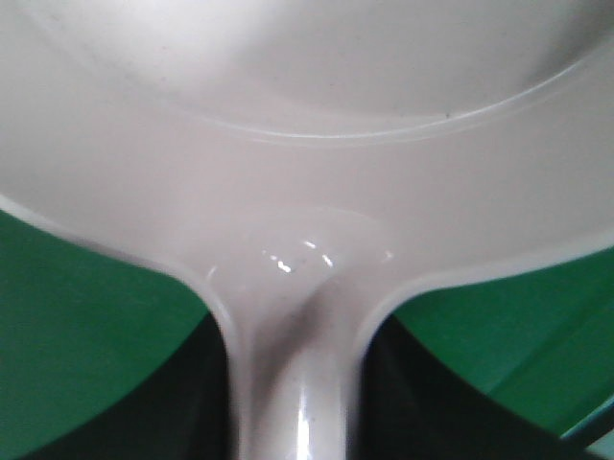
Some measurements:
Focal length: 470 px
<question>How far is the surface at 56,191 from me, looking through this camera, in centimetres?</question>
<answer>The surface at 56,191 sits about 10.7 centimetres away.</answer>
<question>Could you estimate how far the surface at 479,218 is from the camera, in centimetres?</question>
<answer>10.4 centimetres from the camera.</answer>
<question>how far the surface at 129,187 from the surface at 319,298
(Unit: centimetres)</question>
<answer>About 5.6 centimetres apart.</answer>
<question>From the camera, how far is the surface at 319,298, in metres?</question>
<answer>The camera is 0.126 metres from the surface at 319,298.</answer>
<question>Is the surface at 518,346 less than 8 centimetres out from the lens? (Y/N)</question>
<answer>N</answer>
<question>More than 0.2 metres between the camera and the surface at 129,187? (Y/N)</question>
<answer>N</answer>
